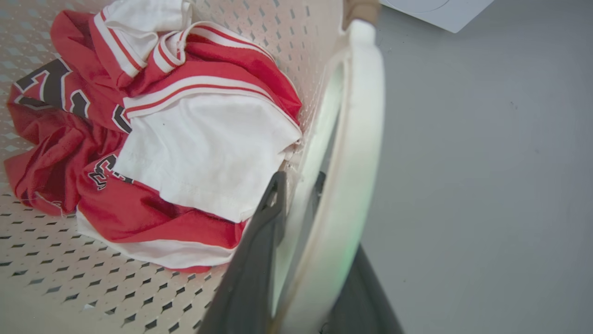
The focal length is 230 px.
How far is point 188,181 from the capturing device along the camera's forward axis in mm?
198

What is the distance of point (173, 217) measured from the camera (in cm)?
21.4

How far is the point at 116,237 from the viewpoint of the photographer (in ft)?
0.641

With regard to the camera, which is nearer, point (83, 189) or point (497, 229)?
point (83, 189)

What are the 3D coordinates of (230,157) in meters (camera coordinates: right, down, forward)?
(-0.055, -0.006, 0.201)

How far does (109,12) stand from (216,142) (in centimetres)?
16.9

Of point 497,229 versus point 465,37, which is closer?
point 497,229

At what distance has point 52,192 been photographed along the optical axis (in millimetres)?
213

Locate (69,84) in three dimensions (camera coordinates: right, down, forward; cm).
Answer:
(-22.5, -8.1, 22.1)

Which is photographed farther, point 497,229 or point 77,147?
point 497,229

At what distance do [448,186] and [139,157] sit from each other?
371 mm

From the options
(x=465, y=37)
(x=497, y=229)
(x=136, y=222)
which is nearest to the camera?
(x=136, y=222)

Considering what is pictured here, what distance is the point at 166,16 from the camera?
218mm

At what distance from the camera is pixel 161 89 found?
211 mm

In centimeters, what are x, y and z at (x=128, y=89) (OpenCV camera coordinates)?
(-16.2, -7.3, 22.0)

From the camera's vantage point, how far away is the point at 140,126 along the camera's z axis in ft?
0.679

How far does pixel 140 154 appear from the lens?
0.669ft

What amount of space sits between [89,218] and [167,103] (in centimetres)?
12.6

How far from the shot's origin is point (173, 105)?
20.5 cm

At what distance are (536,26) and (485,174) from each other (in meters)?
0.372

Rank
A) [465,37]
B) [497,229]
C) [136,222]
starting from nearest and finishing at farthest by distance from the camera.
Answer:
1. [136,222]
2. [497,229]
3. [465,37]

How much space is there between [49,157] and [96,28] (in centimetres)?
13.1

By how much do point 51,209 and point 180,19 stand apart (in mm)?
221
